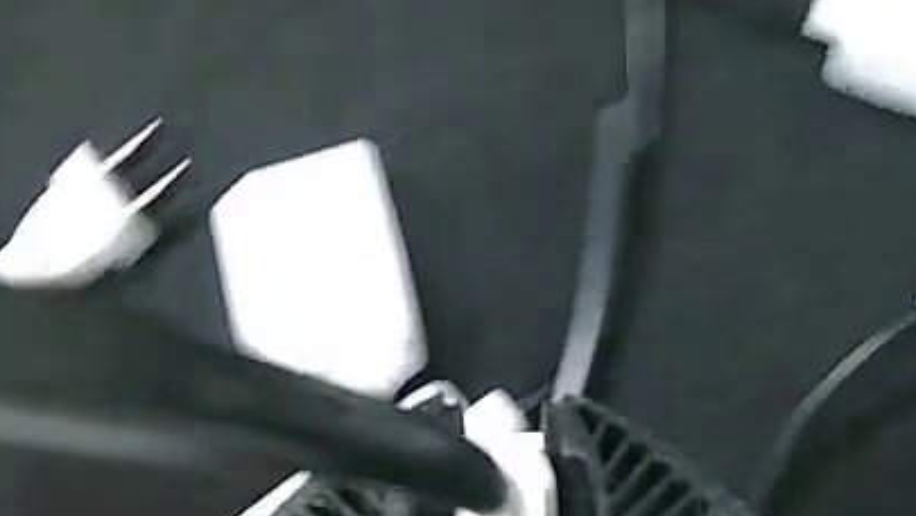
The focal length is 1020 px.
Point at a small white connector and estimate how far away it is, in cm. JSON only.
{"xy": [87, 227], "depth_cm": 22.4}
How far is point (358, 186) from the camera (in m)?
0.213
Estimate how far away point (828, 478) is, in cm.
20.8
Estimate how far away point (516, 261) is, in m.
0.229
